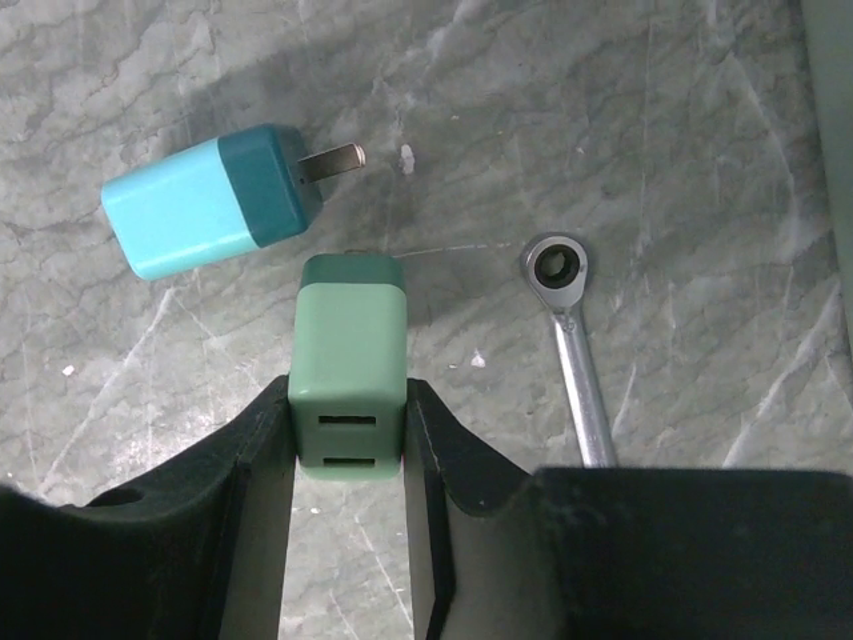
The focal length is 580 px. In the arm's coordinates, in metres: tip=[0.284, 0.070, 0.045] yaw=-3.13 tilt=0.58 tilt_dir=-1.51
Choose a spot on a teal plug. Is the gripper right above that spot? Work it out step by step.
Teal plug: pixel (223, 199)
Where the gripper would land: (354, 389)
Error right in the image ≈ -0.029 m
Error up in the image ≈ 0.048 m
Image right, in the arm's axes = (cos(yaw), sin(yaw)) = (cos(-3.13), sin(-3.13)) = (-1.000, -0.012)
Image up, in the arm's axes = (-sin(yaw), cos(yaw)) = (0.012, -1.000)
Move = error right × image right + error up × image up = -0.029 × (-1.000, -0.012) + 0.048 × (0.012, -1.000) = (0.030, -0.048) m
New position = tip + move = (0.284, 0.070) + (0.030, -0.048) = (0.314, 0.022) m
Length of the move = √(0.030² + (-0.048)²) = 0.057 m
Lined up (within 0.02 m)? 0.057 ≥ 0.02, so no
